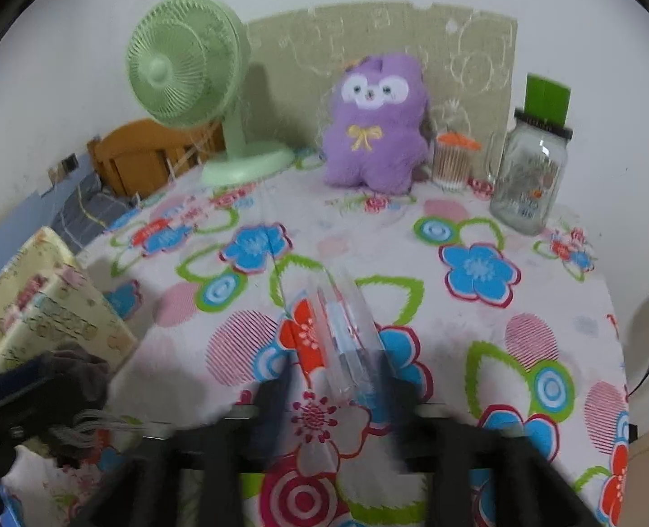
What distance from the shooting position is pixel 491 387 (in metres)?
0.145

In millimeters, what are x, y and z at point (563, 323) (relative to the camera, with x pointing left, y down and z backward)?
(-208, 47, -171)

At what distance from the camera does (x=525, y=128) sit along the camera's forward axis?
8.30 inches

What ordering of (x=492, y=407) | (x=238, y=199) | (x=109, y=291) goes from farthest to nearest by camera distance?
(x=238, y=199)
(x=109, y=291)
(x=492, y=407)

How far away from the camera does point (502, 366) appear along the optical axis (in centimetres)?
15.4

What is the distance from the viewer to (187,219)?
34.1cm

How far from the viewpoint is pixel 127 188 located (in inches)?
35.96

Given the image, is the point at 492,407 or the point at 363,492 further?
the point at 492,407

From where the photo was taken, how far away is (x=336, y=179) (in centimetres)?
35.5

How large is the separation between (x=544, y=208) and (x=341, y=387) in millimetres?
284

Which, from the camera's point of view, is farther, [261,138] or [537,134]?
[261,138]

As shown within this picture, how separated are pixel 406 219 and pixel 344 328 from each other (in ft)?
0.536

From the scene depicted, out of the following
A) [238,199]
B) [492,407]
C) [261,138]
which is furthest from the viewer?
[261,138]

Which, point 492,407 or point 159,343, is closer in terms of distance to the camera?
point 492,407

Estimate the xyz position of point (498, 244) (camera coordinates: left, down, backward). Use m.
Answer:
(-0.185, -0.025, -0.256)

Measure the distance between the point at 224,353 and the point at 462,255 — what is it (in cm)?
22.6

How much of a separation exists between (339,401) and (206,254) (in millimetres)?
205

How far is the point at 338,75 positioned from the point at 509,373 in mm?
472

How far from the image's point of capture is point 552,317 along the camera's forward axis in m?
0.177

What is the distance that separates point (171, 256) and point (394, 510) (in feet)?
1.018

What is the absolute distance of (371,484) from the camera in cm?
11.1

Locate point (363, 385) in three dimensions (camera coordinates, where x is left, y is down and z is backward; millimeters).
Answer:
(-23, 72, -151)

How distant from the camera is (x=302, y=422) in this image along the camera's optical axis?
14.3cm
